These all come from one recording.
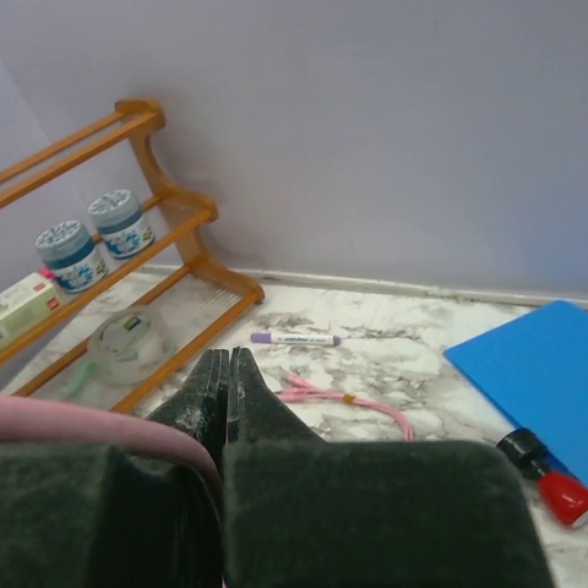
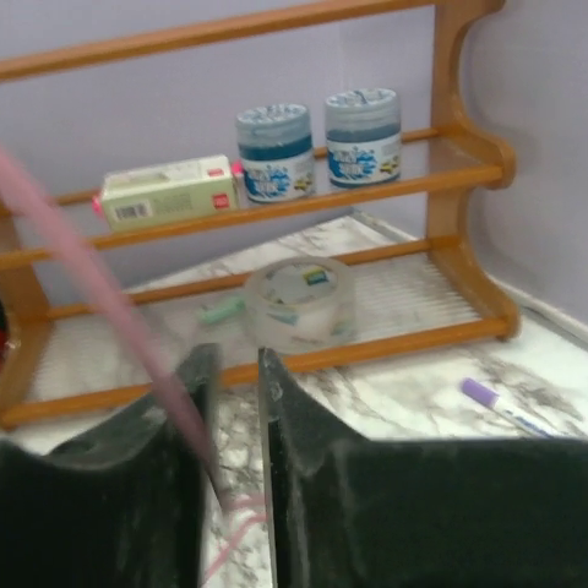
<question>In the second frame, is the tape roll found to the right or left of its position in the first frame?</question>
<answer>right</answer>
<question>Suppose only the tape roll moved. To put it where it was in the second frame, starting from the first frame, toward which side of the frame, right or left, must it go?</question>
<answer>right</answer>
